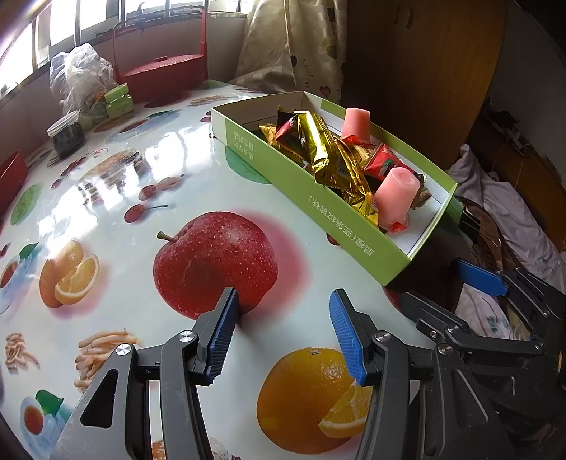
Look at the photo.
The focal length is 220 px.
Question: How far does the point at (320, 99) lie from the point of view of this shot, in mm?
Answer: around 262 millimetres

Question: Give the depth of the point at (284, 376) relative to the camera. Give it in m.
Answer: around 0.099 metres

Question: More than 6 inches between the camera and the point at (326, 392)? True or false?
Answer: false

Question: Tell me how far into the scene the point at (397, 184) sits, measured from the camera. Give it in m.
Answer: around 0.146 metres

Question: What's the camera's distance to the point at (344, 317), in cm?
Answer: around 9.1 centimetres

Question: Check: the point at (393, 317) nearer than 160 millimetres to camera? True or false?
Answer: true

